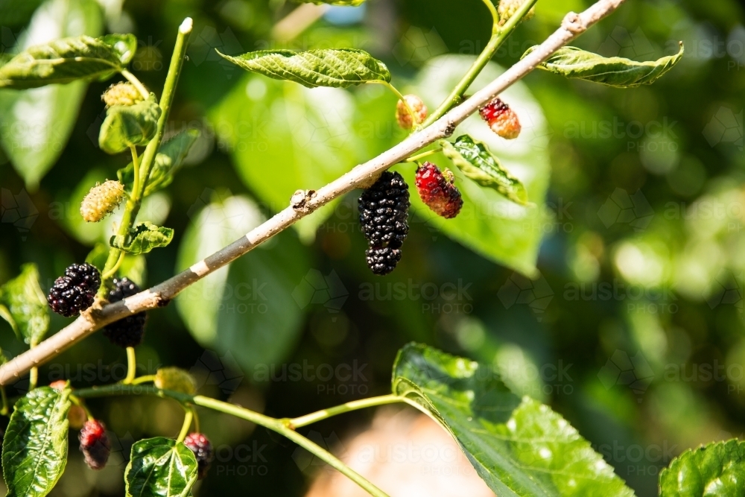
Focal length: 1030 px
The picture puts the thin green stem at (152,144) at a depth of 26.4cm.
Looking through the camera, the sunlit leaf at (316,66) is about 25.5cm away.
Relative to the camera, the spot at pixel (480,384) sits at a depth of 33.1cm.
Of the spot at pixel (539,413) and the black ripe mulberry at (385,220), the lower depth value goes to the black ripe mulberry at (385,220).
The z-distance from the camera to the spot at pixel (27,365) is 27.9cm.
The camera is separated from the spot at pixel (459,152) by 26.2cm.
